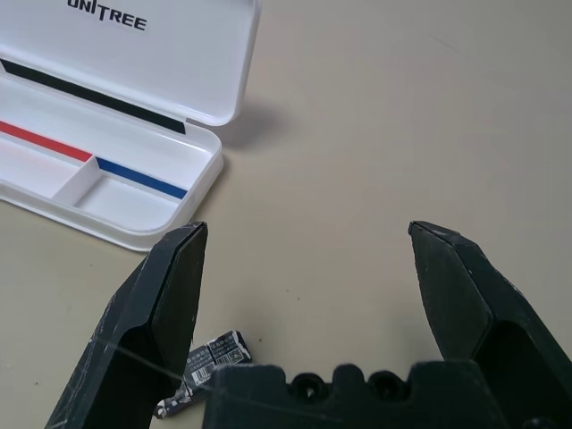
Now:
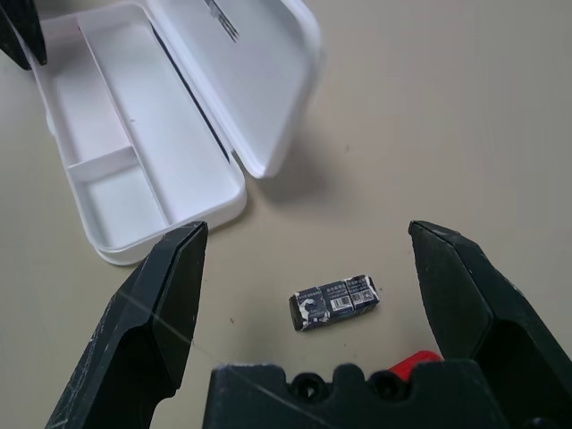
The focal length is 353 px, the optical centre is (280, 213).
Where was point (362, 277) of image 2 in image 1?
[228, 335]
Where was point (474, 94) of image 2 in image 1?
[335, 114]
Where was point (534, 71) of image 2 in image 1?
[387, 86]
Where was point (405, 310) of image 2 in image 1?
[288, 359]
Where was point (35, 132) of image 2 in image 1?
out of view
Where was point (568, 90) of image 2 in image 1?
[419, 101]
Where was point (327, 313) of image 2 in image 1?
[188, 390]
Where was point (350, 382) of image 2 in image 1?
on the gripper
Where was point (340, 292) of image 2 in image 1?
[203, 360]
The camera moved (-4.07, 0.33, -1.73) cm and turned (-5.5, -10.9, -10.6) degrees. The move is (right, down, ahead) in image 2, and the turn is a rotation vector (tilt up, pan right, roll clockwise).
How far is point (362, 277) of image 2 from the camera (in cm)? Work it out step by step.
Same point in image 1: (228, 335)
Lens distortion: small
With the camera's turn undone = (228, 335) rotated by (5.5, 10.9, 10.6) degrees = (278, 292)
Disparity in x = 278 − 362 = -84 px
Pixels from centre = 278 − 280 = -2 px
Depth = (focal length × move right − pixels from centre × move ahead) / disparity = (353 × (-4.07) − (-2) × (-1.73)) / (-84) = (-1436.71 − 3.46) / (-84) = -1440.17 / (-84) = 17.1 cm
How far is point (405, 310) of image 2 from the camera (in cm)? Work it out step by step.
Same point in image 1: (288, 359)
Lens distortion: small
With the camera's turn undone = (288, 359) rotated by (5.5, 10.9, 10.6) degrees = (331, 328)
Disparity in x = 331 − 405 = -74 px
Pixels from centre = 331 − 280 = 51 px
Depth = (focal length × move right − pixels from centre × move ahead) / disparity = (353 × (-4.07) − 51 × (-1.73)) / (-74) = (-1436.71 − (-88.23)) / (-74) = -1348.48 / (-74) = 18.2 cm
